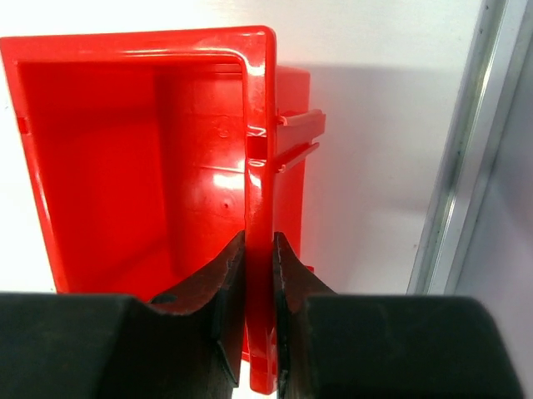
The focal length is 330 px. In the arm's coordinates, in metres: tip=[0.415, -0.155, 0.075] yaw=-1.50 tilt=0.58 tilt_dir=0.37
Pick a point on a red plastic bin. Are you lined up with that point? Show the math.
Red plastic bin: pixel (167, 140)
Going straight down, the gripper lands at: (261, 238)
Error right in the picture ≈ -0.071 m
Error up in the picture ≈ 0.036 m
Picture right, in the arm's axes = (cos(yaw), sin(yaw)) = (cos(-1.50), sin(-1.50)) = (0.071, -0.997)
Picture up, in the arm's axes = (-sin(yaw), cos(yaw)) = (0.997, 0.071)
Move = error right · picture right + error up · picture up = -0.071 · (0.071, -0.997) + 0.036 · (0.997, 0.071) = (0.031, 0.073) m
Goal = tip + move = (0.415, -0.155) + (0.031, 0.073) = (0.446, -0.082) m
Length of the move = √(0.031² + 0.073²) = 0.079 m
Lined up (within 0.02 m)? 0.079 ≥ 0.02, so no
